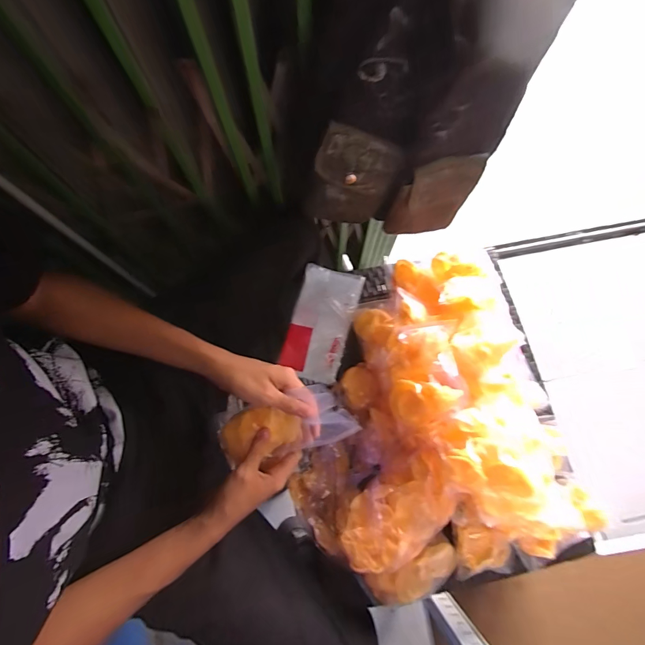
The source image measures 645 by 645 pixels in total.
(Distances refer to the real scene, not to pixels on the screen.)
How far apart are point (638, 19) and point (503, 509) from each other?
1.599 m

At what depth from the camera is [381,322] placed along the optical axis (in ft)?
1.995

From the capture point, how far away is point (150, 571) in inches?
15.49

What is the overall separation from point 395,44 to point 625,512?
118.0 cm

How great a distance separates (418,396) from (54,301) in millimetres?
436

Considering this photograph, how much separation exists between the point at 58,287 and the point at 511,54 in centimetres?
52.1

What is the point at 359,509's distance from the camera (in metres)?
0.538

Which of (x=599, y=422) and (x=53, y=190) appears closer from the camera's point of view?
(x=53, y=190)

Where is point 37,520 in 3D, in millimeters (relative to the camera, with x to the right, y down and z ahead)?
(-227, 158, 292)

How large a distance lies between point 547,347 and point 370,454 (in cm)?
82.9

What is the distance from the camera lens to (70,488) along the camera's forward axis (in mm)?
330

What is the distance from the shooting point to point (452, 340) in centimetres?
51.8

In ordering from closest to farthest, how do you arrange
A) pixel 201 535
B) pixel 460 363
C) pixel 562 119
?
1. pixel 201 535
2. pixel 460 363
3. pixel 562 119

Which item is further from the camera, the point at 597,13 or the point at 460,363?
the point at 597,13

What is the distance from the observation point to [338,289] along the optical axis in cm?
67.3

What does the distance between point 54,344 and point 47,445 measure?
0.466 ft

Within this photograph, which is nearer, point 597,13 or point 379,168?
point 379,168

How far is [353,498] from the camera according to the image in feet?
1.777

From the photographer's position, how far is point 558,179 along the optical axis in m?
1.192

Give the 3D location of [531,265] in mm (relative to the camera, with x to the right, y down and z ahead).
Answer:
(665, -181, 1164)

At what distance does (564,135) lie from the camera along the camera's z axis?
116.8 centimetres

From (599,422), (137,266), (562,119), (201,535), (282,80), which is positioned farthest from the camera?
(562,119)

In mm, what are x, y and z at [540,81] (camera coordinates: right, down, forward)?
(660, -732, 1109)
